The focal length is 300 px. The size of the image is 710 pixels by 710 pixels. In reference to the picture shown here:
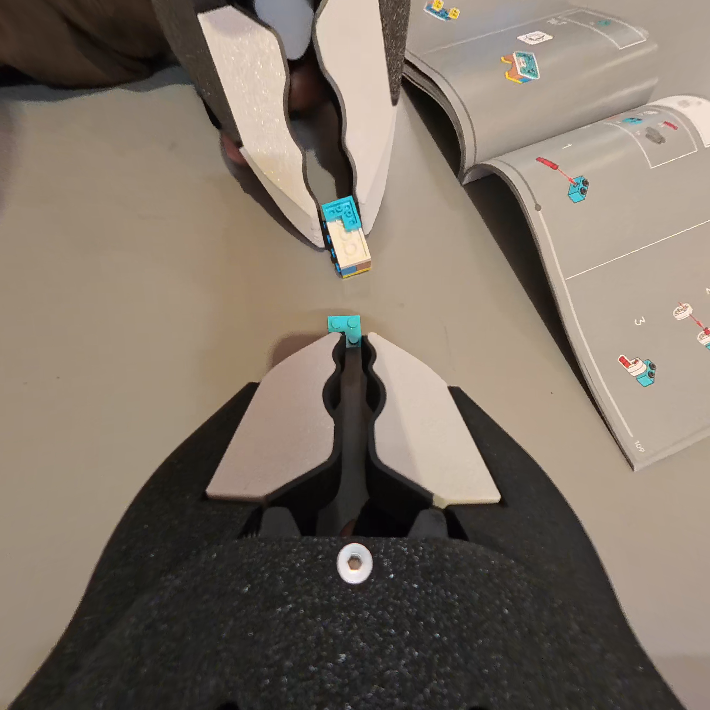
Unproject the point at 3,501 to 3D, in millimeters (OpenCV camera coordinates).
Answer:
(-161, 67, 136)

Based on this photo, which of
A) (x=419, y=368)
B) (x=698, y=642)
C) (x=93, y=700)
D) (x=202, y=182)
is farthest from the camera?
(x=202, y=182)

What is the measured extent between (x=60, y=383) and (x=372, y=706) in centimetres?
19.0

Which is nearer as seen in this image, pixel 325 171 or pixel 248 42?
pixel 248 42

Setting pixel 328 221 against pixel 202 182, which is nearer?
pixel 328 221

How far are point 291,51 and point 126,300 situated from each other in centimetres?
14.9

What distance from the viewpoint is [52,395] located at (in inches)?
5.84

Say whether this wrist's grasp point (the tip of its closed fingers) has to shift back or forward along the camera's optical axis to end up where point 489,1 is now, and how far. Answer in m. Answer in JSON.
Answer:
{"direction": "forward", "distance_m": 0.067}

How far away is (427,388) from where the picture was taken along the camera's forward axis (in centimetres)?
9.5

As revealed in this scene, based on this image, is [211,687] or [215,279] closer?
[211,687]

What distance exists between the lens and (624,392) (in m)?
0.15

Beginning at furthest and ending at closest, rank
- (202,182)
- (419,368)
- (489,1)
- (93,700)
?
(489,1) > (202,182) > (419,368) > (93,700)

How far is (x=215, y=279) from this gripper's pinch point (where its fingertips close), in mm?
86

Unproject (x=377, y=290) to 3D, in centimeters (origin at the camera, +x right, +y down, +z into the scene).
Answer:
(1.3, -3.6, 16.4)

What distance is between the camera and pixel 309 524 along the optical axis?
0.442ft

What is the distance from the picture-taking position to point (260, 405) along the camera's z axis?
8.7cm

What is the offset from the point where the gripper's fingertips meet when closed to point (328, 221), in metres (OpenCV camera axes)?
(-0.013, -0.059, 0.006)

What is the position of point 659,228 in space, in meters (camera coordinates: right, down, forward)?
(0.155, -0.065, 0.152)

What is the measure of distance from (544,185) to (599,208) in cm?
3.1

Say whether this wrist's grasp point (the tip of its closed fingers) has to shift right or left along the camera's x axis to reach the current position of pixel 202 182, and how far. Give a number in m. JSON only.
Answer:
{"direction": "left", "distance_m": 0.092}

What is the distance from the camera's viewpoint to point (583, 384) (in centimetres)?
15.3

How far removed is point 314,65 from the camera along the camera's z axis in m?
0.15

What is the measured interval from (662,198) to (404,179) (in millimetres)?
133

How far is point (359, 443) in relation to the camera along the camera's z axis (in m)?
0.14

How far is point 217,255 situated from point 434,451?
157 millimetres

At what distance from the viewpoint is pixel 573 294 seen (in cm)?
14.7

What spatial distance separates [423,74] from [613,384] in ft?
0.68
